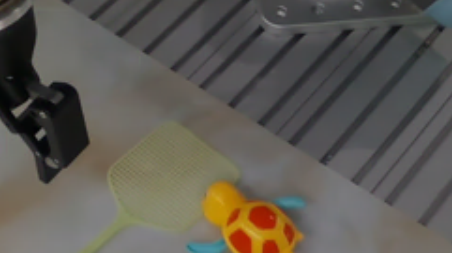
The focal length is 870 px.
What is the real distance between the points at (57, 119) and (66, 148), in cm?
3.5
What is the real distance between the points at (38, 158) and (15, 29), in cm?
11.2
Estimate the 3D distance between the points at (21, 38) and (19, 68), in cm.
2.2
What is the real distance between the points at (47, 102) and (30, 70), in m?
0.029
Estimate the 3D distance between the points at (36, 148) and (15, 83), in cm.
5.7
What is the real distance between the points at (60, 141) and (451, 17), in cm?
51.0
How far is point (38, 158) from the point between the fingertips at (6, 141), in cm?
5.8
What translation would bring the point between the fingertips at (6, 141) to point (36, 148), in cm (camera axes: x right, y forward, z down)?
3.1, -6.0, 1.1
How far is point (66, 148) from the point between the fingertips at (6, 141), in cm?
8.8
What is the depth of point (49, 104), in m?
0.538
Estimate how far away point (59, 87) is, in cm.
54.4
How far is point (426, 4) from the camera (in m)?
0.901
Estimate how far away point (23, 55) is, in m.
0.536
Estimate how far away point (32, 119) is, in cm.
58.0
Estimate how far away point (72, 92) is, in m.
0.548
